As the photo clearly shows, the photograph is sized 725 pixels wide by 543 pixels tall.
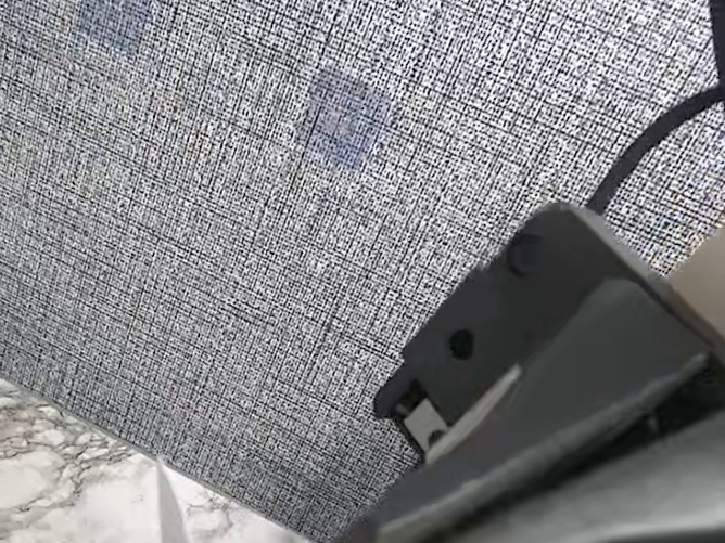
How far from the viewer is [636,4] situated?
0.656 meters

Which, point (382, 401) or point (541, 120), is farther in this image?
point (541, 120)

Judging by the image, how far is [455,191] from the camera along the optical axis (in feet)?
2.269

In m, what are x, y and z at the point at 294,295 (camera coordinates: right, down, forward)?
(-0.067, 0.024, 0.715)

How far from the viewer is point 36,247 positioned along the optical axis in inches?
28.27

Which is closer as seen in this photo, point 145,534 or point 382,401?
point 382,401

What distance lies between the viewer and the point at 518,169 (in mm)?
686

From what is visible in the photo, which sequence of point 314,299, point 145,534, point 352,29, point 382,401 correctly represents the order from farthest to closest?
point 314,299
point 352,29
point 145,534
point 382,401

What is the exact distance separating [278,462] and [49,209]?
341mm

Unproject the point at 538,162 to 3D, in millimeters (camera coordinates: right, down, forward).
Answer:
(136, -77, 683)

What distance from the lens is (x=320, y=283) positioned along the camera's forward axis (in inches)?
27.99

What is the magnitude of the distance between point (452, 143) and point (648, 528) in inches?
23.48

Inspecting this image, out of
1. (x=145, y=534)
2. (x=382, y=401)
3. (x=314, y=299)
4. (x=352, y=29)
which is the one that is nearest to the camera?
(x=382, y=401)

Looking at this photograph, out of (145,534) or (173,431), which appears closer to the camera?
(145,534)

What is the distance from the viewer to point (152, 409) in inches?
29.27

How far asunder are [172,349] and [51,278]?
146mm

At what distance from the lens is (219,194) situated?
70.1 centimetres

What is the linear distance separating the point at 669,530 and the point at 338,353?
2.050ft

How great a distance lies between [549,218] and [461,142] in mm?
534

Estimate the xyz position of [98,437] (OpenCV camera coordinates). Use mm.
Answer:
(-252, 148, 656)

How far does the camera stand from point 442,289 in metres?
0.706

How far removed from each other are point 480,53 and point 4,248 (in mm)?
478

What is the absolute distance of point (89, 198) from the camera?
70.7cm
